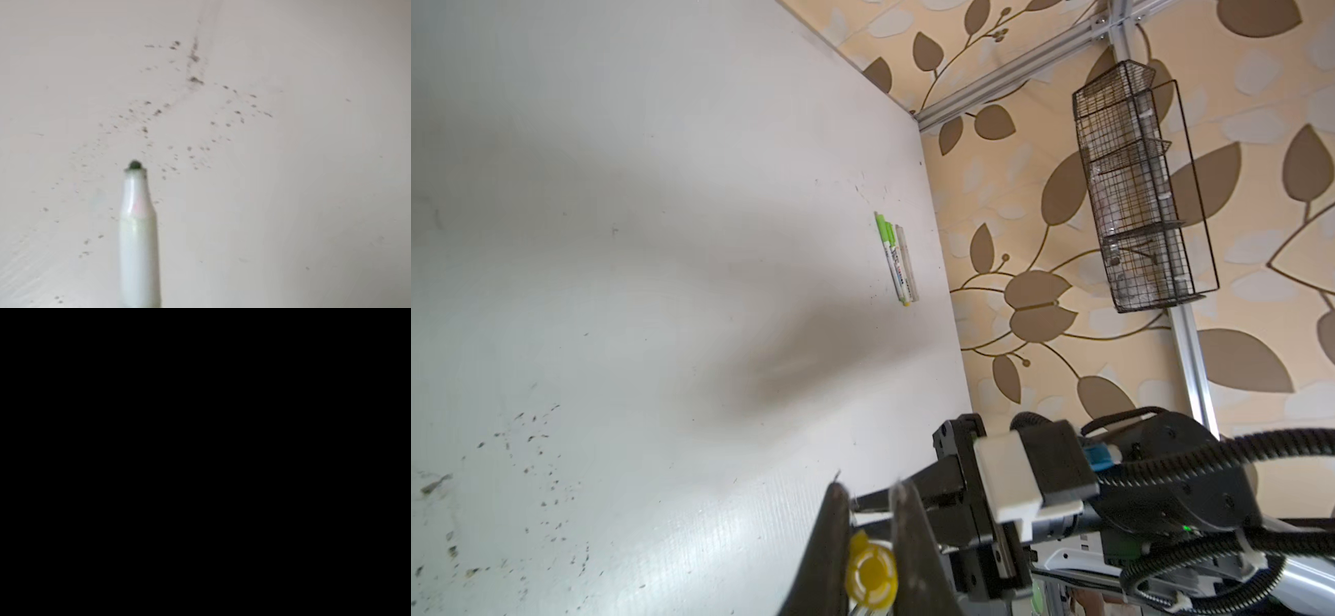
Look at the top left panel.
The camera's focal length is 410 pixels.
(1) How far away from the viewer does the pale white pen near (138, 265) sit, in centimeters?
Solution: Close to 8.2 centimetres.
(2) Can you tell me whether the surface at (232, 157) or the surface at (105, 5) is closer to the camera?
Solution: The surface at (232, 157) sits closer.
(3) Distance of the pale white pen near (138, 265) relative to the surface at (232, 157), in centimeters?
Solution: My estimate is 17.2 centimetres.
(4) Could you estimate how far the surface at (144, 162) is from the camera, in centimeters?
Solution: The depth is 25.8 centimetres.
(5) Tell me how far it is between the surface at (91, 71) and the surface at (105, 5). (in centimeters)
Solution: Around 5.6 centimetres, point to point.
